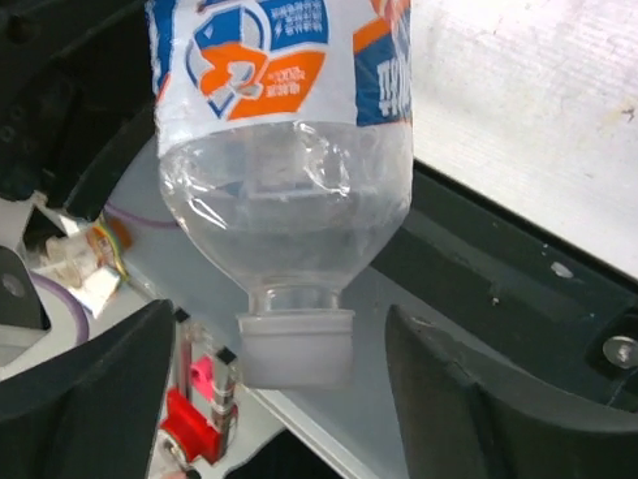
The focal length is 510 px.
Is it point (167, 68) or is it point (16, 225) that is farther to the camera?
point (16, 225)

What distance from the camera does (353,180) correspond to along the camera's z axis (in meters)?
0.127

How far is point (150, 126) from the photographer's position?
0.197 meters

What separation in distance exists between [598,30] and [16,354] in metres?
0.365

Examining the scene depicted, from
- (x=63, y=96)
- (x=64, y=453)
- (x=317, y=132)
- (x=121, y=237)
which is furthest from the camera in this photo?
(x=121, y=237)

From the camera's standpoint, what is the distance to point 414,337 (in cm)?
11.7

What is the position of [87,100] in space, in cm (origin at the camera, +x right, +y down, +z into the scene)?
(-9.1, -5.5, 19.6)

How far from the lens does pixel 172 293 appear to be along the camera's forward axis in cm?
95.7

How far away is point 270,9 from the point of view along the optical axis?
0.130m

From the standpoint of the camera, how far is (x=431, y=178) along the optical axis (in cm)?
46.0

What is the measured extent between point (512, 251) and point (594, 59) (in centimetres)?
16.4

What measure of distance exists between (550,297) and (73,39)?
0.412 meters

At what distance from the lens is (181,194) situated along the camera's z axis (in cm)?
13.3

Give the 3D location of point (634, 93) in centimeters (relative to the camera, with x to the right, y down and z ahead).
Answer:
(19.8, -9.2, 33.2)

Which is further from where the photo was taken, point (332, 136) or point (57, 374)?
point (332, 136)

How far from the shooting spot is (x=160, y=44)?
0.470ft

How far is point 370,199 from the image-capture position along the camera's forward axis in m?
0.129

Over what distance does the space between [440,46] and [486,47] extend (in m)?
0.036

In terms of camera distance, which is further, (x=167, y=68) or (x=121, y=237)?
(x=121, y=237)

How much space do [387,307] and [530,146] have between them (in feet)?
0.831

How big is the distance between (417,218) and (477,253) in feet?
0.207

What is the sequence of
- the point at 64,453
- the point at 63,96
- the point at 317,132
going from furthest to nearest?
the point at 63,96 → the point at 317,132 → the point at 64,453

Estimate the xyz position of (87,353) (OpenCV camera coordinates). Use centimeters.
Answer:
(-4.5, 2.2, 9.7)
